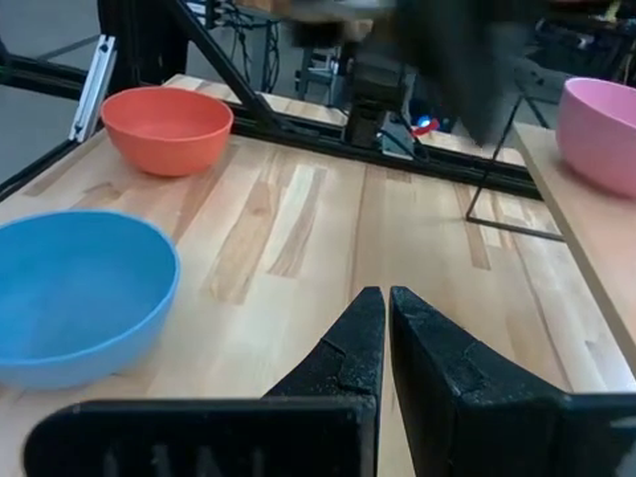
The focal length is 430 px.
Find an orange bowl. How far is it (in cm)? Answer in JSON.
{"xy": [167, 123], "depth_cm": 57.6}
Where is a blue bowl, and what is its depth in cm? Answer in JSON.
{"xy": [53, 292], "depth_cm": 34.8}
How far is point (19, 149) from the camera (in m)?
1.984
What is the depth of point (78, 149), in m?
0.548
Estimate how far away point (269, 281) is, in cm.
43.2
